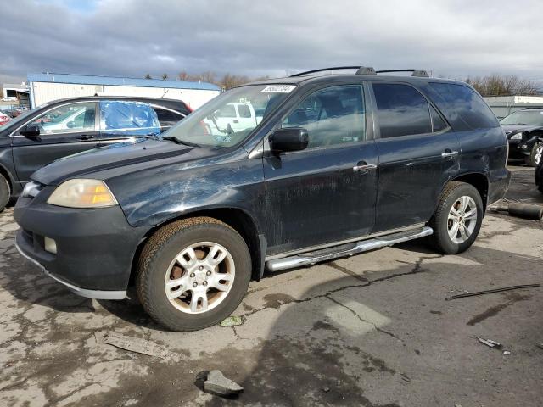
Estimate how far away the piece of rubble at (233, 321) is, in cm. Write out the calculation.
Edges: (221, 321), (243, 321)
True size ≈ 17.2 cm
Size in the image = 243 - 221 = 22 px
Focal length ≈ 410 px
Depth = focal length · true size / size in the image = 410 · 17.2 / 22 = 320.5 cm
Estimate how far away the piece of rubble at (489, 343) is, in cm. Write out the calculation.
Edges: (476, 339), (502, 347)
True size ≈ 18.8 cm
Size in the image = √((502 - 476)² + (347 - 339)²) = 27 px
Depth = focal length · true size / size in the image = 410 · 18.8 / 27 = 285.5 cm
